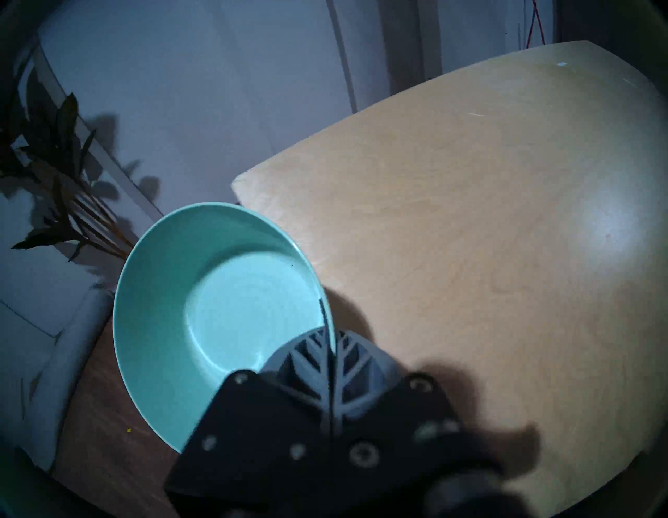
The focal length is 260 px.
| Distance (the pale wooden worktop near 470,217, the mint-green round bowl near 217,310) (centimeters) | 21.3 |
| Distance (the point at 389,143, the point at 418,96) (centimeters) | 13.5 |
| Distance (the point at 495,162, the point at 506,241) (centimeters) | 10.5 |
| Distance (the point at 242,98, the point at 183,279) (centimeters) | 147.1 |
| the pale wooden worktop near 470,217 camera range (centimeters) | 20.7 |
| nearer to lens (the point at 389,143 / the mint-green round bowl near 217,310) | mint-green round bowl near 217,310 |
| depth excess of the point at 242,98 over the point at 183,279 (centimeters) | 111.1 |
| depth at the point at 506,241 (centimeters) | 18.5 |
